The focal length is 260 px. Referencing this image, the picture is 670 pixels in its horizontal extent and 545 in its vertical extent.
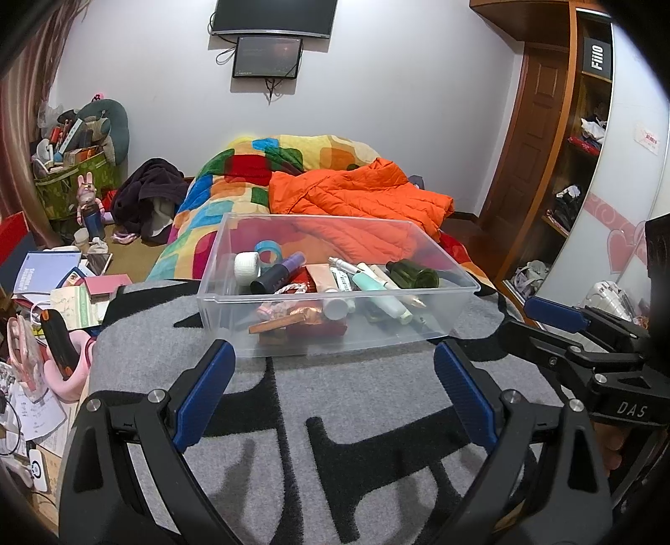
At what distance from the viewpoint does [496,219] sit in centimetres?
206.2

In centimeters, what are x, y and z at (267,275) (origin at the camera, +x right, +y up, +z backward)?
(-7.5, -0.5, -27.7)

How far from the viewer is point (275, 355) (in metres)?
0.220

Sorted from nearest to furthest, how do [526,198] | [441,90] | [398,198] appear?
1. [398,198]
2. [441,90]
3. [526,198]

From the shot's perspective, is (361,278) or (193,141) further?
(193,141)

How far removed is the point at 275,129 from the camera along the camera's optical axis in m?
1.505

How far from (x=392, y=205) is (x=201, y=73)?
5.059 ft

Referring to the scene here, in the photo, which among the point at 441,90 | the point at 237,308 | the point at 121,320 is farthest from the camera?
the point at 441,90

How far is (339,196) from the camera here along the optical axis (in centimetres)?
62.2

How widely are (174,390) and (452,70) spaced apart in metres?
2.309

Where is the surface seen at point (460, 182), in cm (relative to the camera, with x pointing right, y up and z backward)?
(117.7, 83.2, -211.4)

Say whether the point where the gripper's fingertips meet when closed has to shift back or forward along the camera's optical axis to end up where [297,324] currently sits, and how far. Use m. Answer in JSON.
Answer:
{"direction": "forward", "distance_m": 0.071}

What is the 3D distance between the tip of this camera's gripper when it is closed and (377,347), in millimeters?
135

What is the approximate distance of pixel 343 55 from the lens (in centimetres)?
125.4

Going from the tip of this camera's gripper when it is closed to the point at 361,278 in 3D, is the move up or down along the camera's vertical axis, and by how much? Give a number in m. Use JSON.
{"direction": "up", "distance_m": 0.025}

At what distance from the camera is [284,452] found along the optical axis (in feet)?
0.483

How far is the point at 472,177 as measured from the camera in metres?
2.101

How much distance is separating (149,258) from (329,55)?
157.4 centimetres

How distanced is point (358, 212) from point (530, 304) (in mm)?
476

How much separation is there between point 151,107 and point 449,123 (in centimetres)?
223.2

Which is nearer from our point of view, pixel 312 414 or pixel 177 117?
pixel 312 414

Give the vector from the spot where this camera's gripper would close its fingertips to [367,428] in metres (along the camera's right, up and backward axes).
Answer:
(0.025, -0.088, -0.043)

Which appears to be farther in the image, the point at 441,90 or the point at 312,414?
the point at 441,90

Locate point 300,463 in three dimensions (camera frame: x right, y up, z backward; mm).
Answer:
(-25, -134, -142)

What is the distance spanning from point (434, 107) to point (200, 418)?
7.176ft

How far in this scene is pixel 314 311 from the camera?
19.7cm

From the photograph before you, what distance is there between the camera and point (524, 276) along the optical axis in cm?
131.2
